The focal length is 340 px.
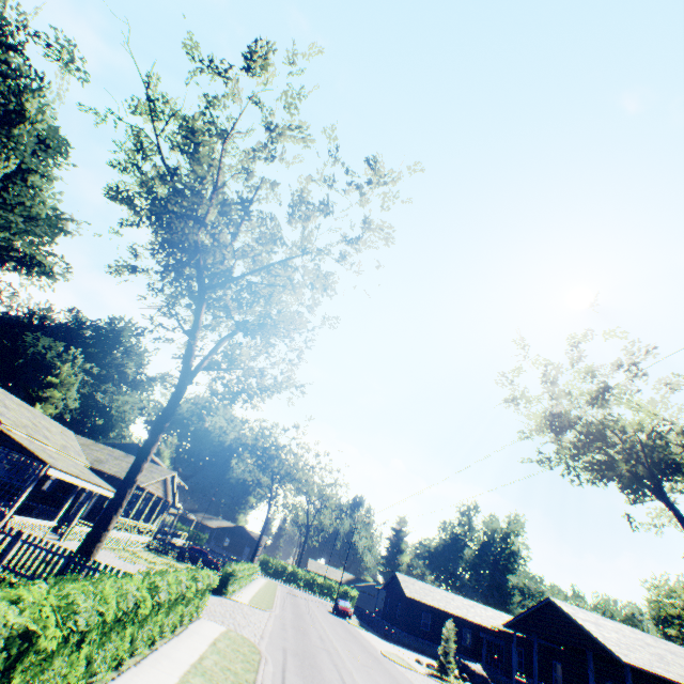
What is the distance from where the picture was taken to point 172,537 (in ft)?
155

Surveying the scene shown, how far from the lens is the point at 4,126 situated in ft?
104

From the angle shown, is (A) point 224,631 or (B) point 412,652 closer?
(A) point 224,631

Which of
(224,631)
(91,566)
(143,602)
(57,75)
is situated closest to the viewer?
(143,602)

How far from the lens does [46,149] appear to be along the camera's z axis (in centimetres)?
3606

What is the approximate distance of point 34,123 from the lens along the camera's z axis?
3309cm

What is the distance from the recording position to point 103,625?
6.80 meters

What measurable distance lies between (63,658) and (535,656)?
29.2m

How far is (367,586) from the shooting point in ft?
250

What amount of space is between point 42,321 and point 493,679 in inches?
3259

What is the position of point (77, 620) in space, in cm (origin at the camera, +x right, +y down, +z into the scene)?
(-432, 454, 558)

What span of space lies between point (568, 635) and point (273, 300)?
26.9 metres

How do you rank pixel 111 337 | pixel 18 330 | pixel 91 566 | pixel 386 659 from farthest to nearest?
pixel 111 337, pixel 18 330, pixel 386 659, pixel 91 566

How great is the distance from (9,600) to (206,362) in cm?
1359

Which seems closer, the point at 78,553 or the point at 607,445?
the point at 78,553

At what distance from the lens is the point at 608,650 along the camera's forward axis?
1767 centimetres

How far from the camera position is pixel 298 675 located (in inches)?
517

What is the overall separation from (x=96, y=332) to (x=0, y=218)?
2773 cm

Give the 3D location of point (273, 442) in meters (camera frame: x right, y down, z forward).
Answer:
(-11.27, 16.52, 55.94)

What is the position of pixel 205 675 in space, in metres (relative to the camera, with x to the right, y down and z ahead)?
(-3.80, 9.32, 9.54)

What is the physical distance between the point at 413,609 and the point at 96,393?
59.2 meters

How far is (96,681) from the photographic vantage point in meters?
7.09

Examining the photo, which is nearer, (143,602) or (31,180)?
(143,602)
